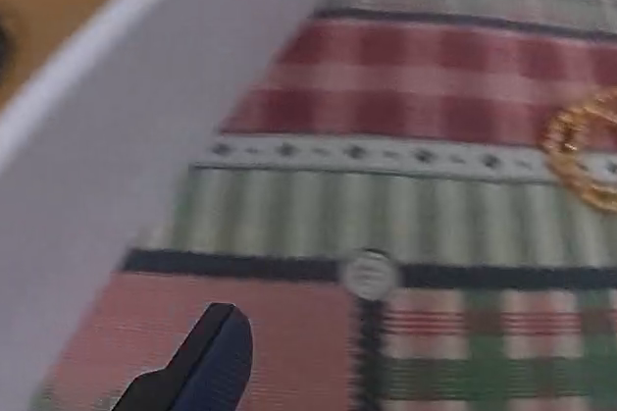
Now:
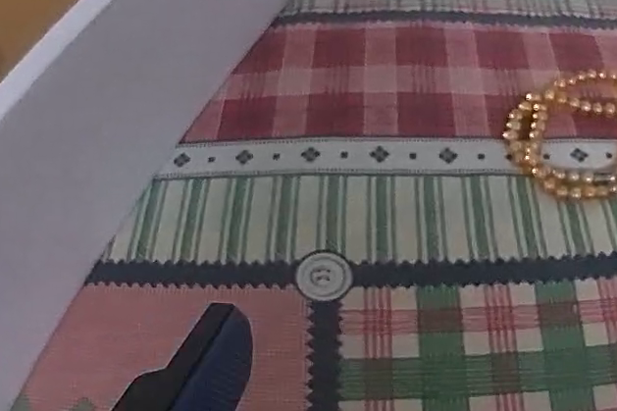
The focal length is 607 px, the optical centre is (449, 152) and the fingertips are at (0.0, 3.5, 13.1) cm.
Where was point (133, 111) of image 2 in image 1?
[181, 98]
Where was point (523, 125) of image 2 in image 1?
[563, 136]
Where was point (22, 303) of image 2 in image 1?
[55, 291]
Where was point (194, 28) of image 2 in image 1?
[245, 17]
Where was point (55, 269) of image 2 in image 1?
[86, 255]
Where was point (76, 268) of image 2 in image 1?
[107, 255]
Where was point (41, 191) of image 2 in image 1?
[86, 177]
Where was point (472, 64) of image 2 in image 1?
[512, 72]
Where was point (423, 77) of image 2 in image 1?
[465, 81]
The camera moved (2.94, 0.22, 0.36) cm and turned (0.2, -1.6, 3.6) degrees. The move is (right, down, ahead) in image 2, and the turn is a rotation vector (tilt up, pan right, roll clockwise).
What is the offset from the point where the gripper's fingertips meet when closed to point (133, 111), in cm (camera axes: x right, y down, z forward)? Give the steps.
In image 1: (181, 98)
Lens distortion: too large to triangulate
Depth by eye ≈ 24.0 cm
Right of the camera ≈ -13.9 cm
Down from the camera ≈ -1.8 cm
Offset = (right, down, depth) - fingertips = (-13.9, -1.8, 24.0) - (0.0, 3.5, 13.1) = (-13.9, -5.3, 10.9) cm
Between the fingers? no
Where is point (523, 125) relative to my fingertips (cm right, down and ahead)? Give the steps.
In image 1: (563, 136)
Lens distortion: small
Corrected for the turn = (563, 136) rotated by (-0.2, 1.6, -3.6) degrees = (579, 130)
Disparity in x = 579 - 523 = 56 px
Pixels from centre = 579 - 449 = 130 px
Depth = (focal length * move right - pixels from centre * move ahead) / disparity = (607 * 2.94 - 130 * 0.36) / 56 = (1784.58 - 46.8) / 56 = 1737.78 / 56 = 31.0 cm
Right of the camera = (x - centre x) * depth / focal length = (523 - 449) * 31.0 / 607 = 3.8 cm
Down from the camera = (y - centre y) * depth / focal length = (125 - 152) * 31.0 / 607 = -1.4 cm
Offset = (right, down, depth) - fingertips = (3.8, -1.4, 31.0) - (0.0, 3.5, 13.1) = (3.8, -4.9, 17.9) cm
Between the fingers? no
